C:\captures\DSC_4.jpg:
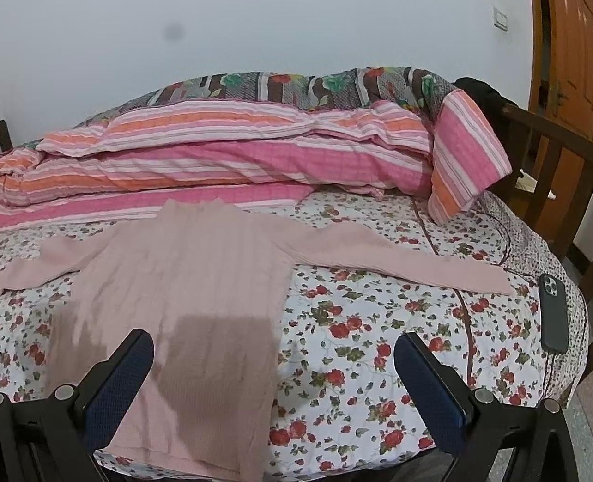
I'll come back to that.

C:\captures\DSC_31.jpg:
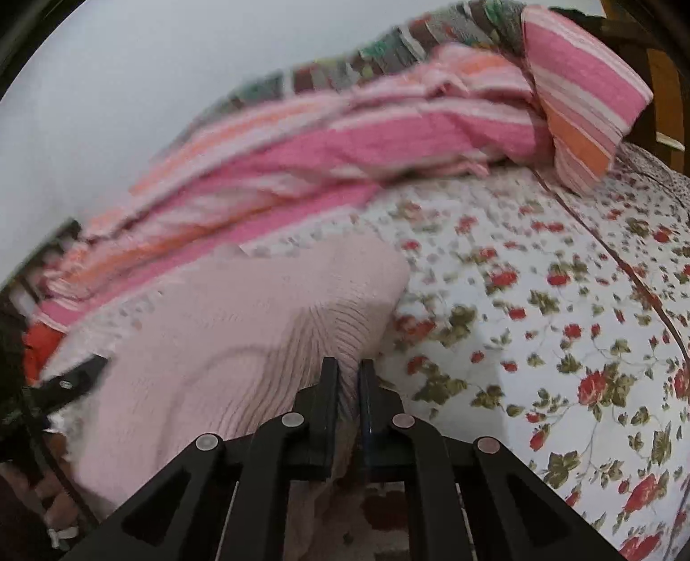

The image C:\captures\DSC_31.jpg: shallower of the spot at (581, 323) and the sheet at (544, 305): spot at (581, 323)
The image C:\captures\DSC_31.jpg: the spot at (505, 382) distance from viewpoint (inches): 4.6
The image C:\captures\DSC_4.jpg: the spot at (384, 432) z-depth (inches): 10.0
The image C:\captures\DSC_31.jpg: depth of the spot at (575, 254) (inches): 6.8
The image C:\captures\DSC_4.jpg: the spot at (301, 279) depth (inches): 16.3
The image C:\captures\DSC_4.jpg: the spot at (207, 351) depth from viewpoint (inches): 12.0
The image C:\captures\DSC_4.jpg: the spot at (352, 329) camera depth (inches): 13.1
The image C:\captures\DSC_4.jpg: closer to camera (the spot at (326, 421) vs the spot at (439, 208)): spot at (326, 421)
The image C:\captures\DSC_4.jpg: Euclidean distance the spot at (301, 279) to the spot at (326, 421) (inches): 8.1
